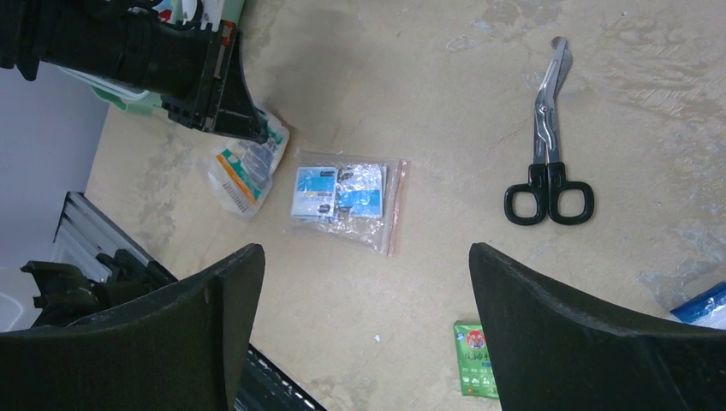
Q: Which way is the small green box @ x=473, y=353, left or right of the gripper jaws? Tell me briefly.
A: Should be right.
Q: Measured only along the gripper's pointing direction, how far away from the fingertips is the small green box @ x=473, y=353, in m? Tell me briefly.
A: It's 0.013m.
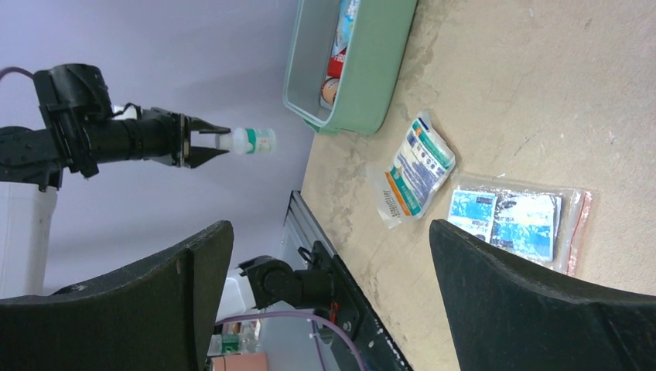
Q: Which way is the white bottle @ x=247, y=141, left or right of the gripper jaws? Tell me briefly.
A: Should be left.
Q: Measured only along the gripper's pointing direction, how far away from the fingertips is the packet @ x=406, y=185, in m? Tell me briefly.
A: It's 0.179m.
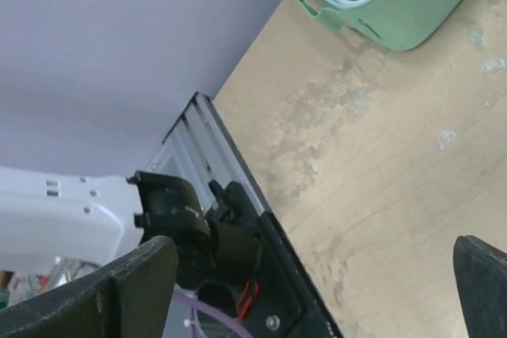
Q: Which way is the small green box @ x=396, y=15, left or right of the gripper jaws? Tell me briefly.
A: Should be right.
Q: Measured only along the gripper's pointing direction, how far away from the fingertips is the small green box @ x=396, y=15, in m? Tell me briefly.
A: It's 0.287m.
